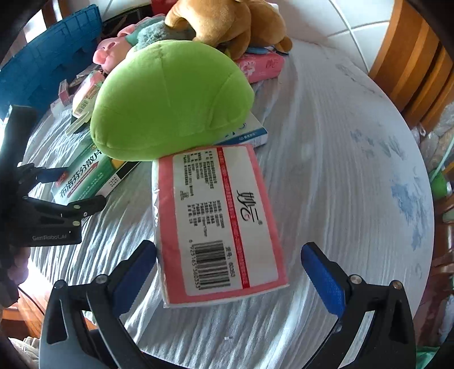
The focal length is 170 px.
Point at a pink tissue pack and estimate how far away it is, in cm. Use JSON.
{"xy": [216, 240], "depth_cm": 10.7}
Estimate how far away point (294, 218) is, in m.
0.164
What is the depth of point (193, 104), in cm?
10.0
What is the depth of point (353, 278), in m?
0.062
